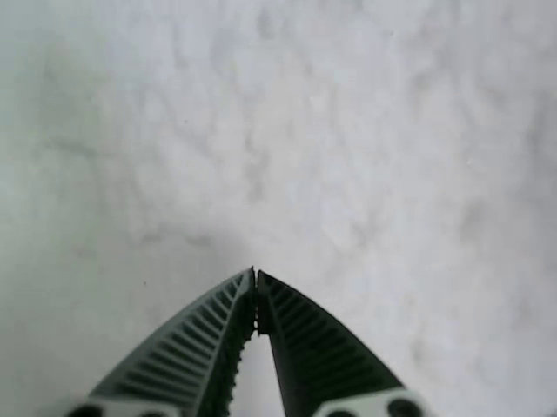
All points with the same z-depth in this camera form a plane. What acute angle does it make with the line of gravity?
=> 79 degrees
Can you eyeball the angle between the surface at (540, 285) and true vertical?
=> 90 degrees
